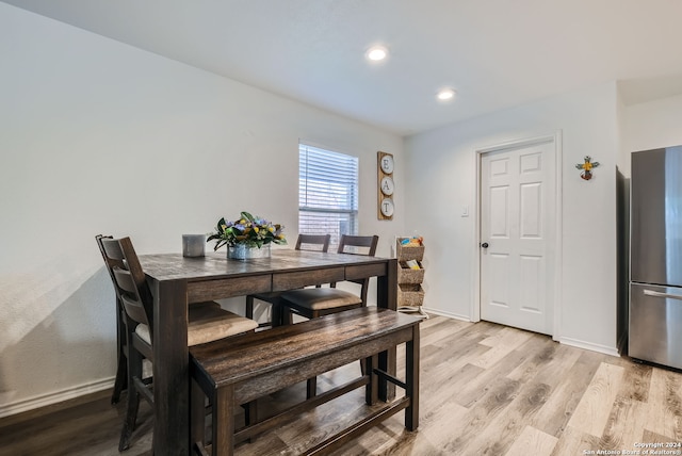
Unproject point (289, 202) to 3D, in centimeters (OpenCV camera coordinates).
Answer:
(-49, -24, 301)

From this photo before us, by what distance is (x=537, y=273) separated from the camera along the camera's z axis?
10.4 ft

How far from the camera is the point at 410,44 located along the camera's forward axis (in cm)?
210

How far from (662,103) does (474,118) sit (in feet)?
5.24

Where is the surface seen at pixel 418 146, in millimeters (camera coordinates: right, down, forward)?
(994, -1049, 4070)

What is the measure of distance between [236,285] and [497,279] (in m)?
3.02

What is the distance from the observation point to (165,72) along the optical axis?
2.31 m

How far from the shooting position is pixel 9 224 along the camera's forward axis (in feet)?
5.81

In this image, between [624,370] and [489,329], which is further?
[489,329]

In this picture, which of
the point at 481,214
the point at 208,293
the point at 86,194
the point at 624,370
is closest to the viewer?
the point at 208,293

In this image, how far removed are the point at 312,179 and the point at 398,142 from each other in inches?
59.8

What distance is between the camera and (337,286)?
3.50 metres

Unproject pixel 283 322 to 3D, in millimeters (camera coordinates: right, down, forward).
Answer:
(-397, 656, 2199)

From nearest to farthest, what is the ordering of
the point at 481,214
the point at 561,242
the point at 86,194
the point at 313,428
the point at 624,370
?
the point at 313,428, the point at 86,194, the point at 624,370, the point at 561,242, the point at 481,214

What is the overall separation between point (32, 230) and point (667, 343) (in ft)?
14.2

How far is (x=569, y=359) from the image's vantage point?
2549 mm

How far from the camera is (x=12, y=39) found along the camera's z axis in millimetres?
1793

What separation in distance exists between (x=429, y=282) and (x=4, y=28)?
4116mm

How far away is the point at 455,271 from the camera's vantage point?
3689mm

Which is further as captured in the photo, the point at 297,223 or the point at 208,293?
the point at 297,223

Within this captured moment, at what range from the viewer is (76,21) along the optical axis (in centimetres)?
192

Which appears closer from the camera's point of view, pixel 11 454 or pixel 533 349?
pixel 11 454

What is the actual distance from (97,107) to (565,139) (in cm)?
371
